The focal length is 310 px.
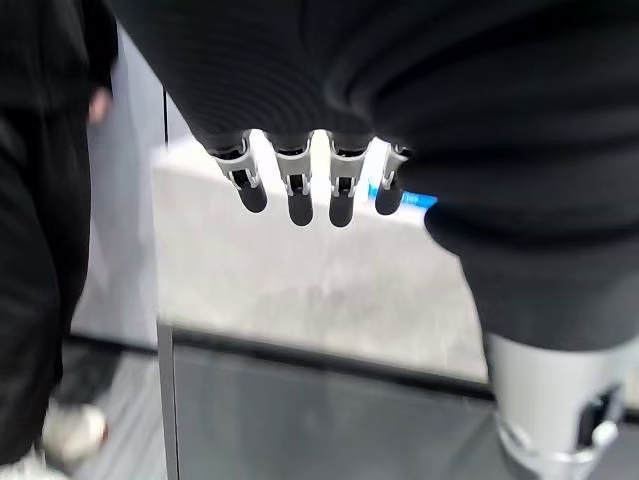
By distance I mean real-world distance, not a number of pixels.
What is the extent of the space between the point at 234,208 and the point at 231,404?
259 millimetres

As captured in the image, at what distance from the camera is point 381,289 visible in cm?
32.0

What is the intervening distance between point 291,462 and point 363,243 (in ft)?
1.163

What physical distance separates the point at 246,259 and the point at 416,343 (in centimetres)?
21.2

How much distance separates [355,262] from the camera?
0.305m

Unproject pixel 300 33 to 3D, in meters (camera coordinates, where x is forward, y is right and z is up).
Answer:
(0.052, -0.004, 0.038)

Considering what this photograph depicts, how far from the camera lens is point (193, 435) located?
41.7 cm

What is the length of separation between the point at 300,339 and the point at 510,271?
308 millimetres

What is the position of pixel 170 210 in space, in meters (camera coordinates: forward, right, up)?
(0.278, -0.140, 0.044)

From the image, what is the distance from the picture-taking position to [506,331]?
0.228 feet

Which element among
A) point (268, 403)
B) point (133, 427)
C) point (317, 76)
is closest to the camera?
point (317, 76)

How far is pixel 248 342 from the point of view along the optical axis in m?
0.348

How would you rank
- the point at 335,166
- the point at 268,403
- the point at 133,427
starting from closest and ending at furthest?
the point at 335,166, the point at 268,403, the point at 133,427

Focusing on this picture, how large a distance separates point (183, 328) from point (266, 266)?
12.3cm

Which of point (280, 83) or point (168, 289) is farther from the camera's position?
point (168, 289)

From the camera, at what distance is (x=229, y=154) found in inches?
4.69

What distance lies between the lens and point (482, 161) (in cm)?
5.4

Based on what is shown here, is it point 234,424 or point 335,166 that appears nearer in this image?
point 335,166

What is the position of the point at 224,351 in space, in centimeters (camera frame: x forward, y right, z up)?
(35.3, -11.6, -10.5)

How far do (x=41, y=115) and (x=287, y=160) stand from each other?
2.007 feet

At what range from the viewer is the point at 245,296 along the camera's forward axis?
32.0cm

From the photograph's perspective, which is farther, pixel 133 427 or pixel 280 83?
pixel 133 427

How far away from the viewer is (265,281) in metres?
0.313
